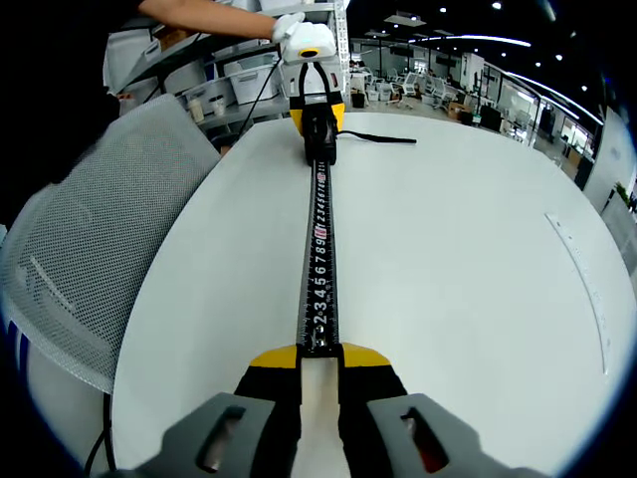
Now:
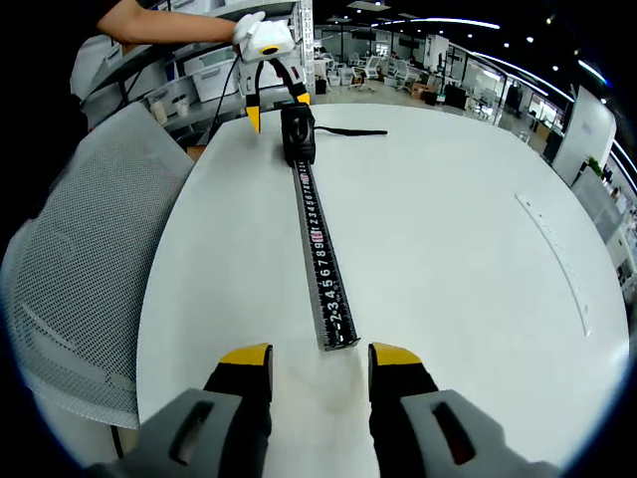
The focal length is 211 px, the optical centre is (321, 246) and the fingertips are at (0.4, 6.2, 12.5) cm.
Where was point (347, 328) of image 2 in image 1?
[331, 332]
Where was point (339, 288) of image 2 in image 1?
[332, 288]
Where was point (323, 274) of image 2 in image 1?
[318, 271]
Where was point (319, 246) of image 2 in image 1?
[321, 243]
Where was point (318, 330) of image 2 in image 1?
[299, 329]
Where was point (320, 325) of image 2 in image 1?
[301, 324]
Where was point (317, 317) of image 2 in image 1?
[300, 315]
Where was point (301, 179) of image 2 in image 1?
[317, 178]
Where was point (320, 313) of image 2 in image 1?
[304, 311]
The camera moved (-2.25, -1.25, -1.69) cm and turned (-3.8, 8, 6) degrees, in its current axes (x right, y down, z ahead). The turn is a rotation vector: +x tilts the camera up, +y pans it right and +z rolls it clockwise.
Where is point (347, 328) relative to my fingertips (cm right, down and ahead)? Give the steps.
Match in image 1: (331, 332)
Lens distortion: small
Without the rotation = (331, 332) rotated by (3.8, -8, -6) degrees = (310, 316)
Parallax in x = 310 - 347 = -37 px
Pixels from centre = 310 - 321 = -11 px
Depth = (focal length * move right - pixels from centre * move ahead) / parallax = (211 * (-2.25) - (-11) * (-1.69)) / (-37) = (-474.75 - 18.59) / (-37) = -493.34 / (-37) = 13.3 cm
Right of the camera ≈ 1.7 cm
Down from the camera ≈ 5.5 cm
From the fingertips = (right, down, depth) - fingertips = (1.7, 5.5, 13.3) - (0.4, 6.2, 12.5) = (1.3, -0.7, 0.8) cm
Would closing now pinch that exact spot? maybe
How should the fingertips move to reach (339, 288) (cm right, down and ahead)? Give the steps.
Match in image 1: (332, 288)
Lens distortion: small
Without the rotation = (332, 288) rotated by (3.8, -8, -6) degrees = (306, 274)
Parallax in x = 306 - 339 = -33 px
Pixels from centre = 306 - 321 = -15 px
Depth = (focal length * move right - pixels from centre * move ahead) / parallax = (211 * (-2.25) - (-15) * (-1.69)) / (-33) = (-474.75 - 25.35) / (-33) = -500.1 / (-33) = 15.2 cm
Right of the camera = (x - centre x) * depth / focal length = (339 - 321) * 15.2 / 211 = 1.3 cm
Down from the camera = (y - centre y) * depth / focal length = (288 - 246) * 15.2 / 211 = 3.0 cm
From the fingertips = (right, down, depth) - fingertips = (1.3, 3.0, 15.2) - (0.4, 6.2, 12.5) = (0.9, -3.2, 2.7) cm
Would closing now pinch that exact spot? no
